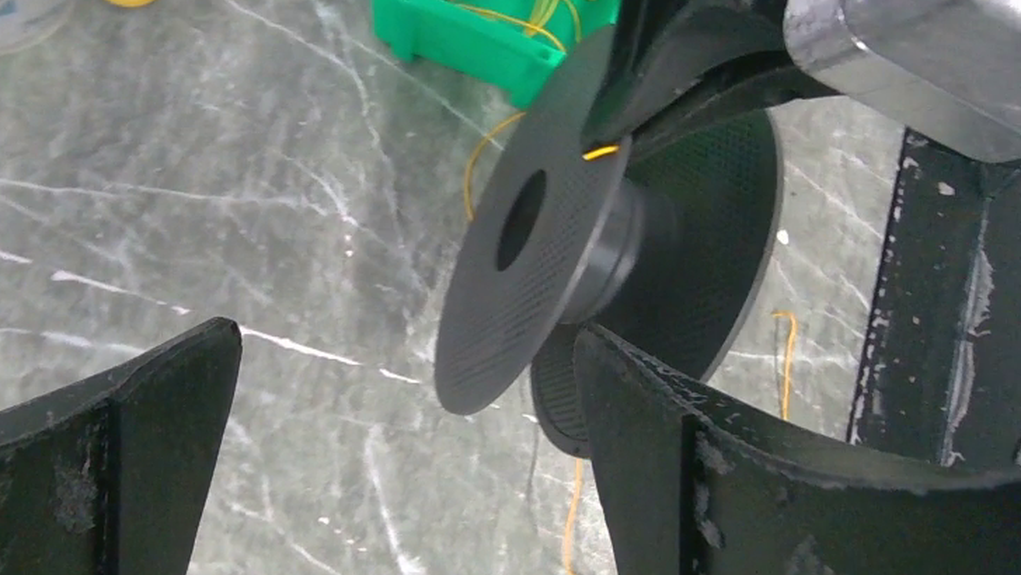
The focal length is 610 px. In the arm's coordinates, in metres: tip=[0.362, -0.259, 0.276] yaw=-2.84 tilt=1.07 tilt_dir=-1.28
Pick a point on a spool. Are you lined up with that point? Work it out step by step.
Spool: pixel (567, 241)
Spot straight below the gripper: (412, 358)
Offset right in the picture ≈ 0.058 m
Offset up in the picture ≈ 0.038 m
Picture right, in the arm's axes = (cos(yaw), sin(yaw)) = (cos(-2.84), sin(-2.84)) = (-0.955, -0.297)
Picture up, in the arm's axes = (-sin(yaw), cos(yaw)) = (0.297, -0.955)
Move = offset right · picture right + offset up · picture up = 0.058 · (-0.955, -0.297) + 0.038 · (0.297, -0.955) = (-0.044, -0.054) m
Goal = tip + move = (0.362, -0.259) + (-0.044, -0.054) = (0.318, -0.313) m
Distance to move = √((-0.044)² + (-0.054)²) = 0.070 m
Lined up (within 0.02 m)? 0.070 ≥ 0.02, so no
